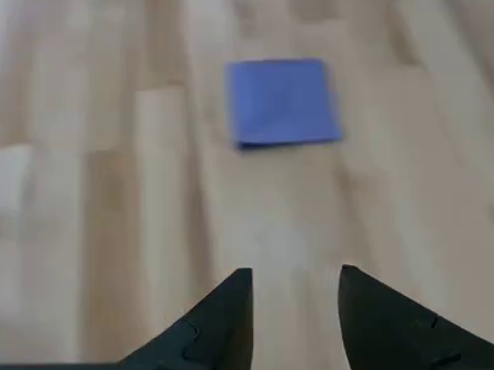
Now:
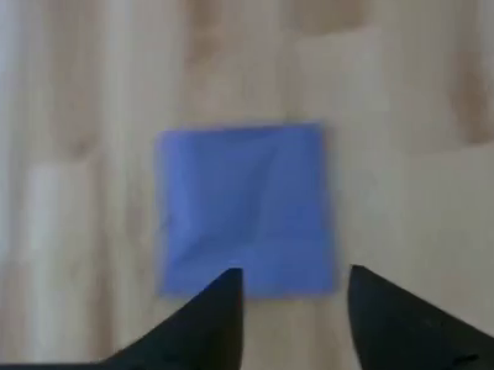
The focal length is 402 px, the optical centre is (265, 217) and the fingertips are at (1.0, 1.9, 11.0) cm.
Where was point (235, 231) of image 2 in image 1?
[275, 112]
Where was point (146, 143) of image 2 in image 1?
[216, 76]
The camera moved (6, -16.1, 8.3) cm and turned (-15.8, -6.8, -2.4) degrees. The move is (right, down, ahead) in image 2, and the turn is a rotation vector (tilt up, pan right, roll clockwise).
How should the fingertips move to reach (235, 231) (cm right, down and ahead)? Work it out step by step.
Match in image 1: (275, 112)
Lens distortion: small
Without the rotation = (275, 112) rotated by (15.8, 6.8, 2.4) degrees = (335, -20)
Disparity in y = -20 − 231 = -251 px
Pixels from centre = -20 − 217 = -237 px
Depth = (focal length × move down − pixels from centre × move ahead) / disparity = (402 × (-16.1) − (-237) × 8.3) / (-251) = (-6472.2 − (-1967.1)) / (-251) = -4505.1 / (-251) = 17.9 cm
Right of the camera = (x − centre x) × depth / focal length = (235 − 265) × 17.9 / 402 = -1.3 cm
Down from the camera = (y − centre y) × depth / focal length = (231 − 217) × 17.9 / 402 = 0.6 cm
Offset = (right, down, depth) − fingertips = (-1.3, 0.6, 17.9) − (1.0, 1.9, 11.0) = (-2.3, -1.3, 6.9) cm
Between the fingers? no
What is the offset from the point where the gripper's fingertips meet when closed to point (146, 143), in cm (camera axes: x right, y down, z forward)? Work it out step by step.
Match in image 1: (216, 76)
Lens distortion: small
Without the rotation = (216, 76) rotated by (15.8, 6.8, 2.4) degrees = (270, -66)
Disparity in y = -66 − 143 = -209 px
Pixels from centre = -66 − 217 = -283 px
Depth = (focal length × move down − pixels from centre × move ahead) / disparity = (402 × (-16.1) − (-283) × 8.3) / (-209) = (-6472.2 − (-2348.9)) / (-209) = -4123.3 / (-209) = 19.7 cm
Right of the camera = (x − centre x) × depth / focal length = (146 − 265) × 19.7 / 402 = -5.8 cm
Down from the camera = (y − centre y) × depth / focal length = (143 − 217) × 19.7 / 402 = -3.6 cm
Offset = (right, down, depth) − fingertips = (-5.8, -3.6, 19.7) − (1.0, 1.9, 11.0) = (-6.8, -5.5, 8.7) cm
Between the fingers? no
